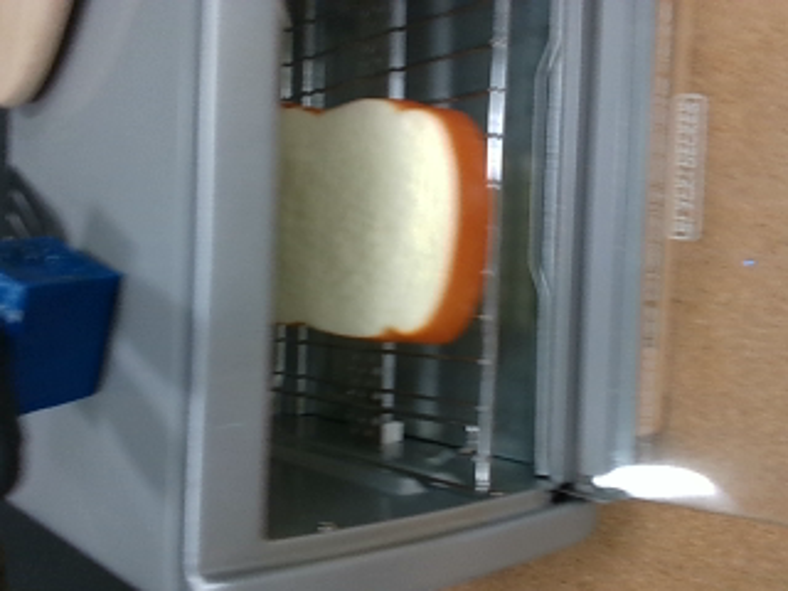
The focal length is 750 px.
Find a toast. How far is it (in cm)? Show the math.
Position in the image: (382, 222)
Opposite edges: (382, 99), (382, 341)
Size in pixels = 341 - 99 = 242 px
True size ~ 10.0 cm
Distance = focal length * true size / size in pixels = 750 * 10.0 / 242 = 31.0 cm
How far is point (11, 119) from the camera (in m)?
0.366
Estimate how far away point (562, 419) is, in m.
0.333
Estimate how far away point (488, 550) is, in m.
0.295
